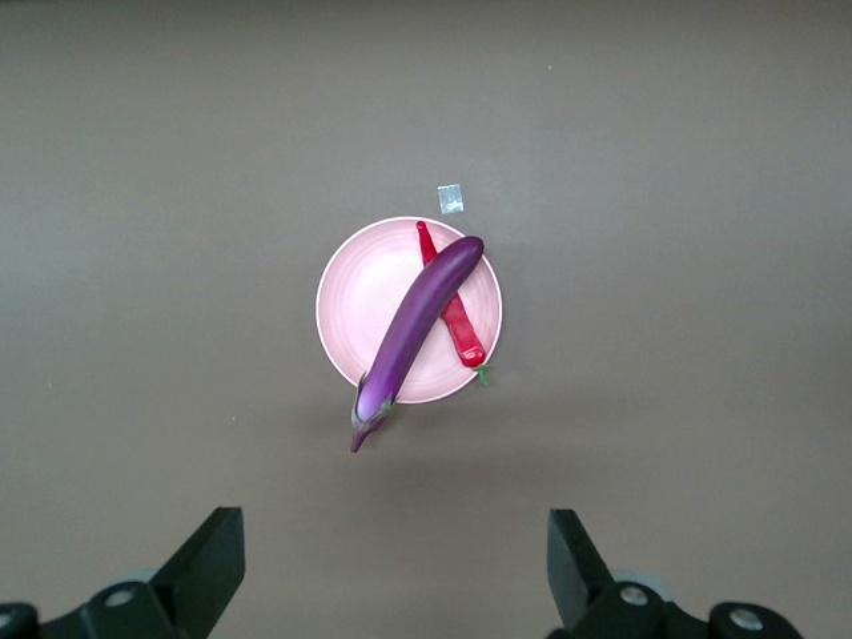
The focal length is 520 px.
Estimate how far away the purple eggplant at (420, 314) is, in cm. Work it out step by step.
Actual span ~ 22.6 cm
Endpoints: (353, 428), (466, 237)
Span in the image = sqrt((466 - 353)**2 + (428 - 237)**2) = 222 px
Distance from the camera = focal length * actual span / span in the image = 520 * 22.6 / 222 = 52.9 cm
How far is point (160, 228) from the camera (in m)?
0.583
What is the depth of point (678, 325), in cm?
55.4
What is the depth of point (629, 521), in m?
0.569
